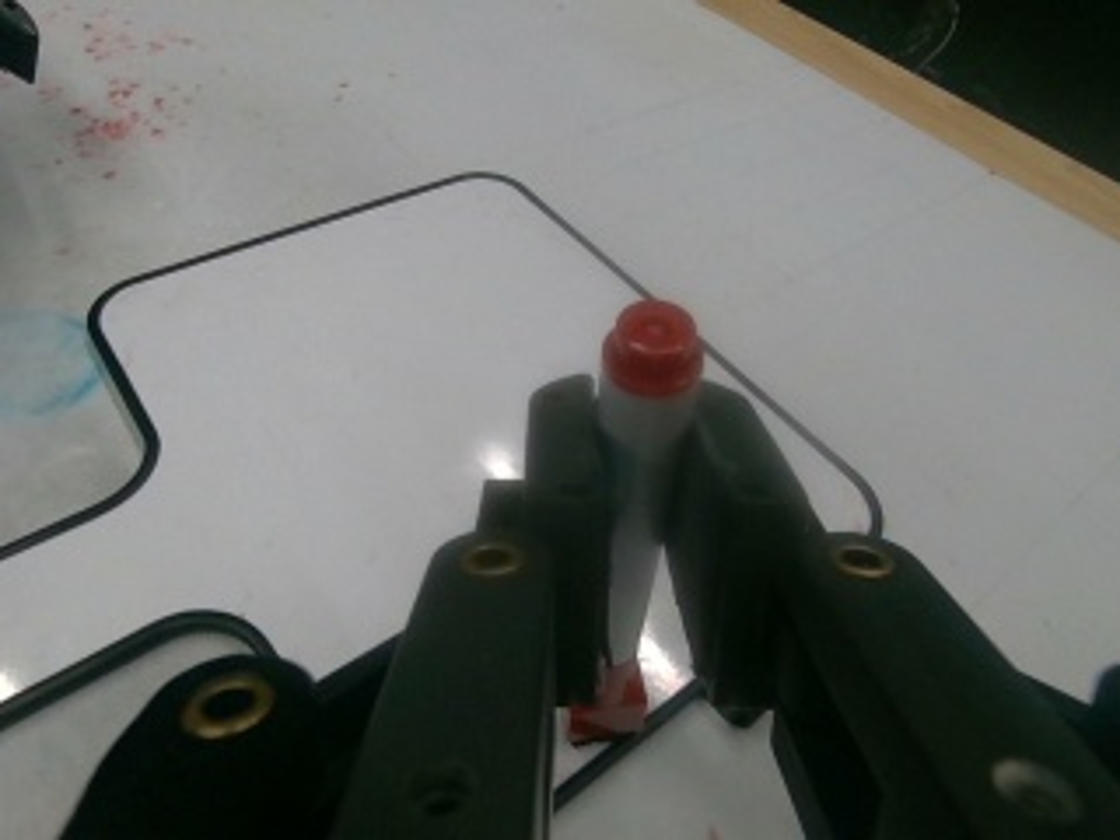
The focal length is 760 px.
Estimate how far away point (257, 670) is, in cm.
6.0
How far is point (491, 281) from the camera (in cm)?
26.4
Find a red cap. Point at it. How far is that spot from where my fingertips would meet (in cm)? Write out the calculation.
Where the fingertips would meet: at (629, 463), depth ≈ 11.2 cm
Red cap: at (649, 348), depth ≈ 8.3 cm
Ahead = object depth − fingertip depth = 8.3 − 11.2 = -2.9 cm
Right of the fingertips ≈ 0.0 cm
Down from the fingertips ≈ -1.4 cm
Total distance = √(ahead² + right² + down²) = √((-2.9)² + 0.0² + (-1.4)²) = 3.2 cm
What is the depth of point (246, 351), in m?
0.231
